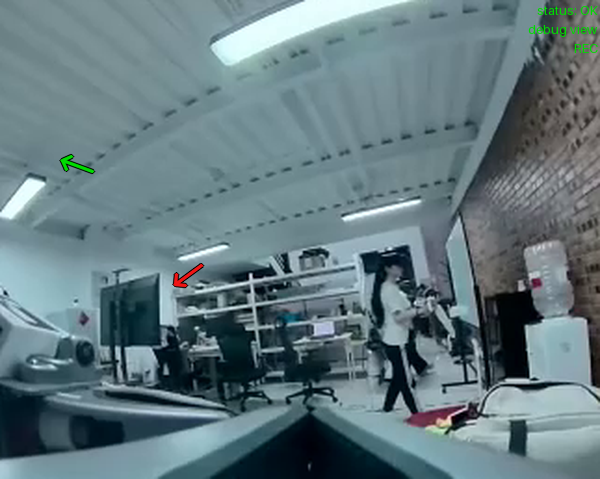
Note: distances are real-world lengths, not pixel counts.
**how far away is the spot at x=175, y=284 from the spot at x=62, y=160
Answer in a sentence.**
The distance is about 3.24 metres.

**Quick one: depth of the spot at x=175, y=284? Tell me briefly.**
About 5.26 metres from the camera.

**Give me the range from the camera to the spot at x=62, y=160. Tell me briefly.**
2.55 metres or so.

